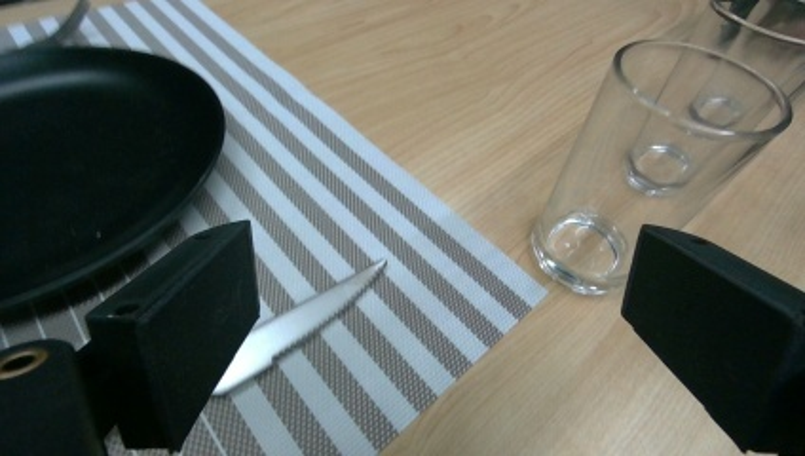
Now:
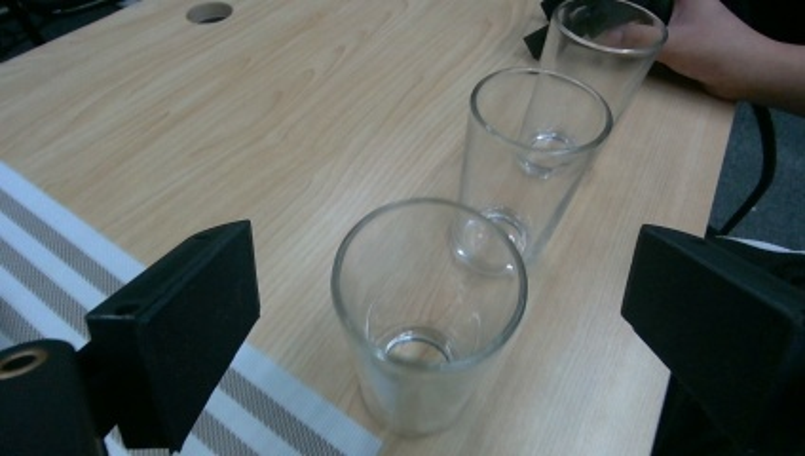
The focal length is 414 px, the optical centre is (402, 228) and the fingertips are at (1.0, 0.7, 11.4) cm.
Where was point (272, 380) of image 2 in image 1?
[450, 222]
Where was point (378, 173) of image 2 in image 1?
[548, 102]
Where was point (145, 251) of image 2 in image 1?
[343, 109]
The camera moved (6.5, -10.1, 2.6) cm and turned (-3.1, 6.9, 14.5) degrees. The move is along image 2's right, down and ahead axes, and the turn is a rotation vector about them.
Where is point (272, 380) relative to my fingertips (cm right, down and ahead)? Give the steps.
Match in image 1: (450, 222)
Lens distortion: small
With the camera's turn undone = (450, 222) rotated by (3.1, -6.9, -14.5) degrees = (395, 194)
Parallax in y = 194 - 380 = -186 px
Pixels from centre = 194 - 228 = -34 px
Depth = (focal length * move down - pixels from centre * move ahead) / parallax = (414 * (-10.1) - (-34) * 2.6) / (-186) = (-4181.4 - (-88.4)) / (-186) = -4093 / (-186) = 22.0 cm
Right of the camera ~ -7.0 cm
Down from the camera ~ 8.2 cm
Offset = (right, down, depth) - fingertips = (-7.0, 8.2, 22.0) - (1.0, 0.7, 11.4) = (-8.0, 7.5, 10.6) cm
If I closed now, would that point be between the fingertips? no
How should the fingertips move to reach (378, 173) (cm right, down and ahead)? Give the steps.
Match in image 1: (548, 102)
Lens distortion: small
With the camera's turn undone = (548, 102) rotated by (3.1, -6.9, -14.5) degrees = (459, 55)
Parallax in y = 55 - 173 = -118 px
Pixels from centre = 55 - 228 = -173 px
Depth = (focal length * move down - pixels from centre * move ahead) / parallax = (414 * (-10.1) - (-173) * 2.6) / (-118) = (-4181.4 - (-449.8)) / (-118) = -3731.6 / (-118) = 31.6 cm
Right of the camera = (x - centre x) * depth / focal length = (378 - 402) * 31.6 / 414 = -1.8 cm
Down from the camera = (y - centre y) * depth / focal length = (173 - 228) * 31.6 / 414 = -4.2 cm
Offset = (right, down, depth) - fingertips = (-1.8, -4.2, 31.6) - (1.0, 0.7, 11.4) = (-2.8, -4.9, 20.2) cm
If I closed now, would that point be between the fingertips? no
